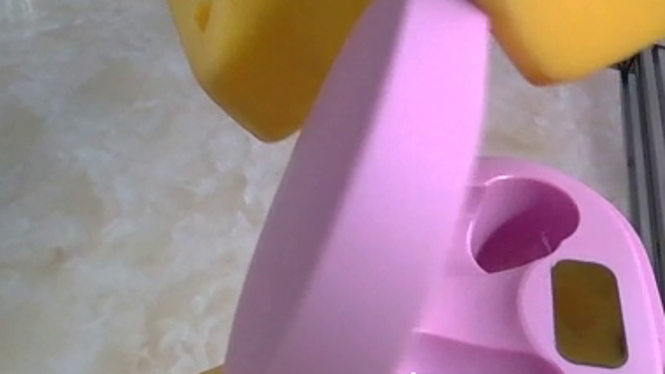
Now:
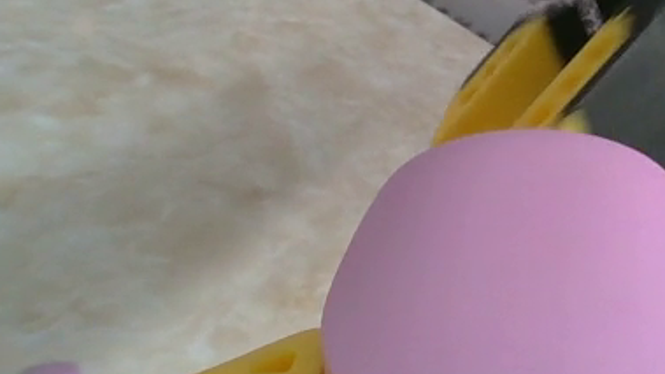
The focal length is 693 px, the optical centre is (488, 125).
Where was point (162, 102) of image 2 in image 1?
out of view
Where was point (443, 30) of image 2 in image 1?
out of view
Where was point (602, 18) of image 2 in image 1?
moved
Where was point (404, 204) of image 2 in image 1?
moved
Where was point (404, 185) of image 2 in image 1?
moved
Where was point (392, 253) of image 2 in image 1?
moved
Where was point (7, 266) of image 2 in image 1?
out of view
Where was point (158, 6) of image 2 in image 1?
out of view
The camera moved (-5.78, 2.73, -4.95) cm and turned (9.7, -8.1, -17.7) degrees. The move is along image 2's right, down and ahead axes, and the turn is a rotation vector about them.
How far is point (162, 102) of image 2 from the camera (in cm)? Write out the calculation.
Same point in image 1: out of view, so can't triangulate
Estimated depth ≈ 49.8 cm
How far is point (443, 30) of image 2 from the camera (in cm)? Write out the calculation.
Same point in image 1: out of view, so can't triangulate
Estimated depth ≈ 76.6 cm
